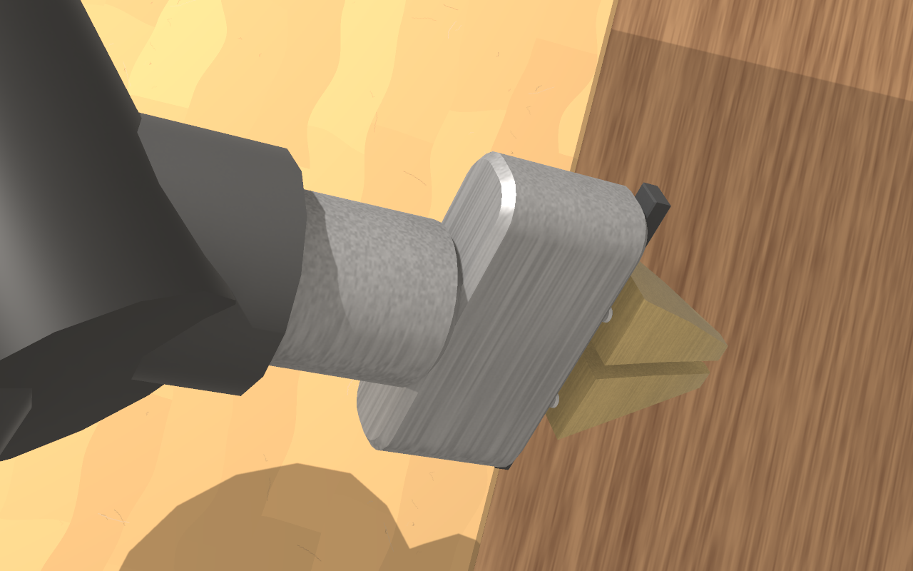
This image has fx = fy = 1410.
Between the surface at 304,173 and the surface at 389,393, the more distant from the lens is the surface at 304,173.
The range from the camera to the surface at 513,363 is 0.406 metres.
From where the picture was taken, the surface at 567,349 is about 0.408 metres away.
